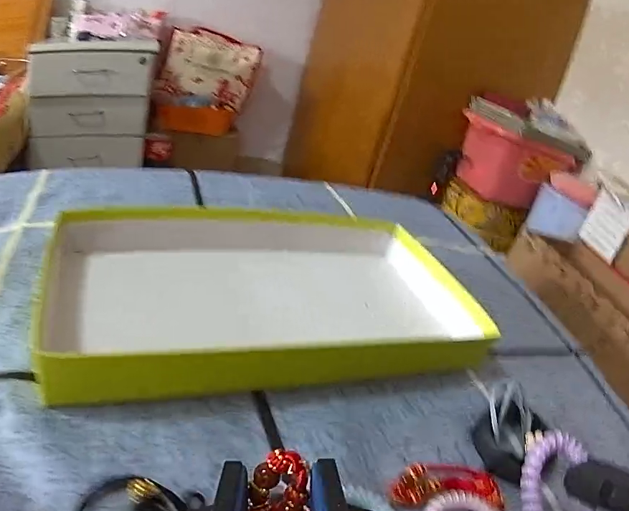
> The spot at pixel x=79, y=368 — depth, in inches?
6.5 in.
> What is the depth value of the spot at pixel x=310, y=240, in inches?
14.2 in.
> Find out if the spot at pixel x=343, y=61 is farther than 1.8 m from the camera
No.
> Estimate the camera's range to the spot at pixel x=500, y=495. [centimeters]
18.9 cm.
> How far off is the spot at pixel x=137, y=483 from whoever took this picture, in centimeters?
14.9 cm.
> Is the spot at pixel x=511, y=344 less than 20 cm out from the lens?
No.
